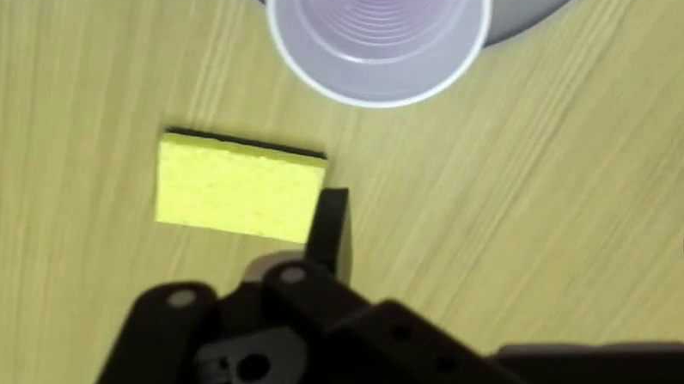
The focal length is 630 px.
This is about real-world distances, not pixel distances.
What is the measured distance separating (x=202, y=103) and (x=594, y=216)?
296 millimetres

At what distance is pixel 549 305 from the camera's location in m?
0.523

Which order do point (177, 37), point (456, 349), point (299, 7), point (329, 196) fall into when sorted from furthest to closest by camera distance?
point (177, 37) → point (299, 7) → point (329, 196) → point (456, 349)

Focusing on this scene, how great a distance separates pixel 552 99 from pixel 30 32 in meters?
0.335

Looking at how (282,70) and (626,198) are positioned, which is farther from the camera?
(626,198)

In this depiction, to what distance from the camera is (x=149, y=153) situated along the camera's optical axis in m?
0.454

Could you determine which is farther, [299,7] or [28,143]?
[28,143]

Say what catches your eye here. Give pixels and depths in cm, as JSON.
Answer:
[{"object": "magenta cup", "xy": [379, 9], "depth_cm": 33.7}, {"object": "yellow sponge", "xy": [236, 187], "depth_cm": 44.6}]

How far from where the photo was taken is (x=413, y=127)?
428 mm

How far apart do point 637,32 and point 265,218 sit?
0.920 feet

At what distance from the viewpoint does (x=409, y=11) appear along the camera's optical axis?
1.077ft

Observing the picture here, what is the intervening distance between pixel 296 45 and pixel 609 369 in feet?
0.679

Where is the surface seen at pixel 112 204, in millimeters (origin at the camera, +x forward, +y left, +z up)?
(484, 167, -8)

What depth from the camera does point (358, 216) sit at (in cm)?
47.6

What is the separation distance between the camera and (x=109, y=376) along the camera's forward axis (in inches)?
3.80

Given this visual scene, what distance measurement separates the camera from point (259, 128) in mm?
435

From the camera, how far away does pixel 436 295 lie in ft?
1.708

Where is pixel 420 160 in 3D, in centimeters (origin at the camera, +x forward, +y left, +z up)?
(44.3, -5.6, 2.3)
